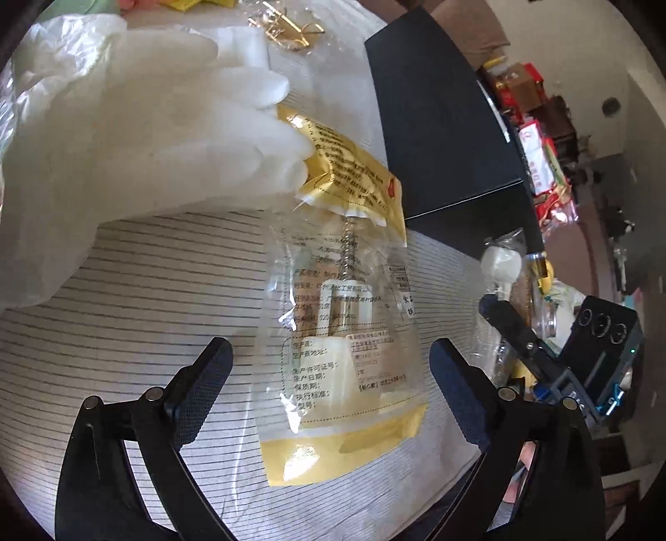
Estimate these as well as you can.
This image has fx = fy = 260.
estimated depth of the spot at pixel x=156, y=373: 0.095 metres
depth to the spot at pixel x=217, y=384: 0.091 metres
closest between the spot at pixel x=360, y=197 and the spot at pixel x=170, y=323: the spot at pixel x=170, y=323
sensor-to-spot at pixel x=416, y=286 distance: 0.244 metres
